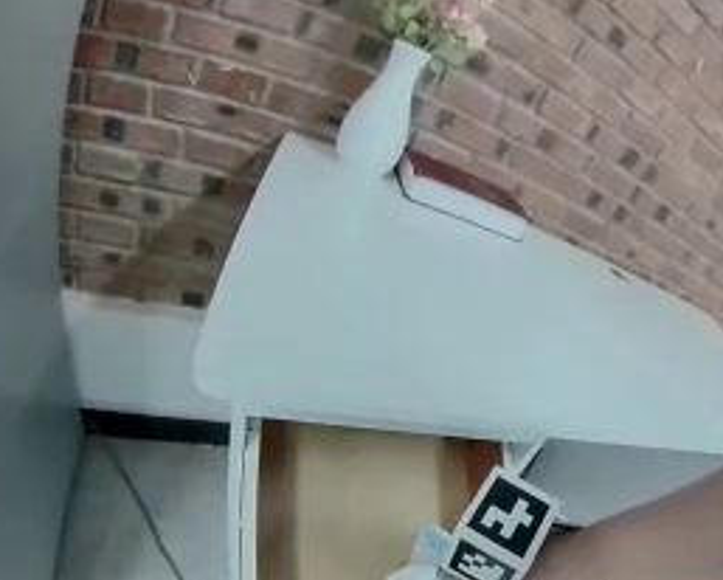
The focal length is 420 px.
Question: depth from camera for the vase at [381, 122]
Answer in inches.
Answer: 27.0 inches

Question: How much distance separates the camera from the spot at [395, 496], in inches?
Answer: 19.9 inches

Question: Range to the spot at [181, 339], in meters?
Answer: 0.940 meters

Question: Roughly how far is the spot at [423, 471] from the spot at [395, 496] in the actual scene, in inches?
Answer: 2.1 inches

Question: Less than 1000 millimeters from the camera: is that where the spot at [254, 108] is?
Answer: Yes

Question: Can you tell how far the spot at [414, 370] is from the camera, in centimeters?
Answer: 37.1 centimeters

